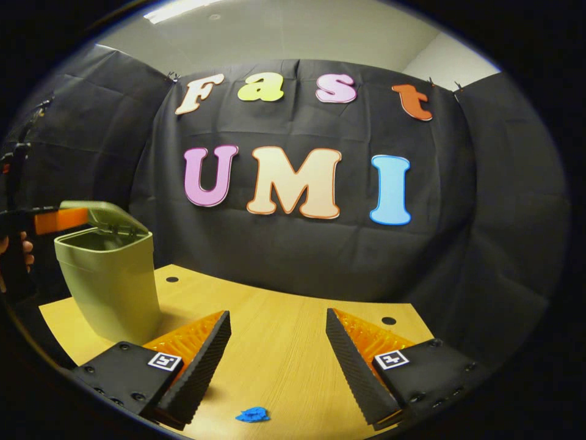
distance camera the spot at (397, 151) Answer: It's about 63.2 centimeters away.
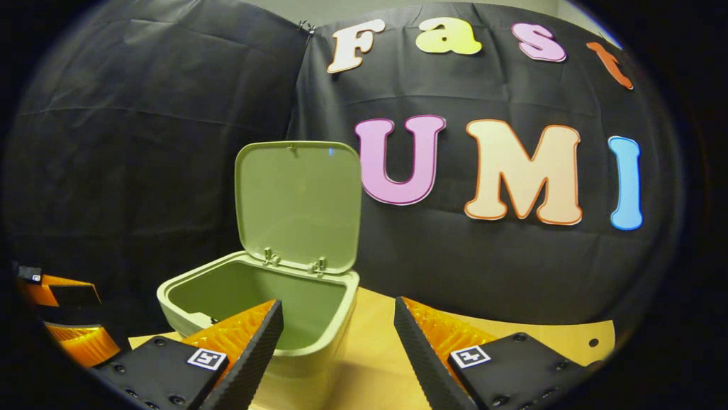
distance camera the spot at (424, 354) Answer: It's about 8.2 centimeters away.
